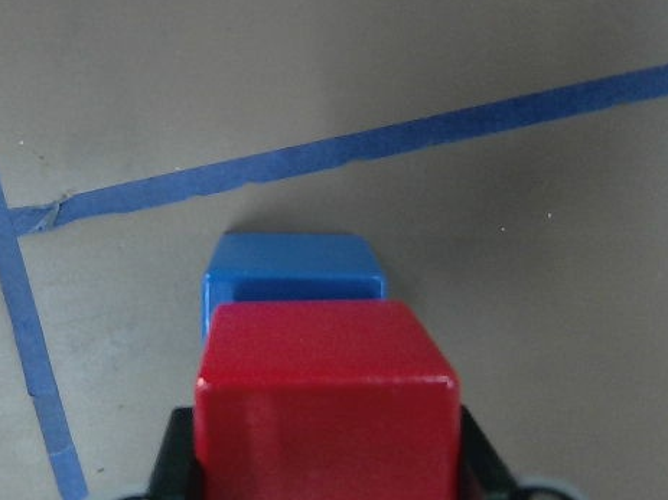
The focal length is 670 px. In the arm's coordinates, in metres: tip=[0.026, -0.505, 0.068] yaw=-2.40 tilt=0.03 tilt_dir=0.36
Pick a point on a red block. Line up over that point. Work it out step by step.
Red block: pixel (328, 408)
Going straight down, the gripper lands at: (317, 441)
Error right in the image: about 0.001 m
Error up in the image: about 0.021 m
Image right, in the arm's axes = (cos(yaw), sin(yaw)) = (cos(-2.40), sin(-2.40)) = (-0.737, -0.675)
Image up, in the arm's axes = (-sin(yaw), cos(yaw)) = (0.675, -0.737)
Move = error right * image right + error up * image up = 0.001 * (-0.737, -0.675) + 0.021 * (0.675, -0.737) = (0.013, -0.016) m
Target = tip + move = (0.026, -0.505) + (0.013, -0.016) = (0.039, -0.521) m
Distance to move = sqrt(0.013^2 + (-0.016)^2) = 0.021 m
Lined up before moving (within 0.02 m)? 0.021 >= 0.02, so no
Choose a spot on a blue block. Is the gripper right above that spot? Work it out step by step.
Blue block: pixel (254, 265)
Going straight down, the gripper lands at: (317, 441)
Error right in the image: about -0.016 m
Error up in the image: about 0.037 m
Image right, in the arm's axes = (cos(yaw), sin(yaw)) = (cos(-2.40), sin(-2.40)) = (-0.737, -0.675)
Image up, in the arm's axes = (-sin(yaw), cos(yaw)) = (0.675, -0.737)
Move = error right * image right + error up * image up = -0.016 * (-0.737, -0.675) + 0.037 * (0.675, -0.737) = (0.037, -0.016) m
Target = tip + move = (0.026, -0.505) + (0.037, -0.016) = (0.063, -0.521) m
Distance to move = sqrt(0.037^2 + (-0.016)^2) = 0.040 m
Lined up (within 0.02 m)? 0.040 >= 0.02, so no
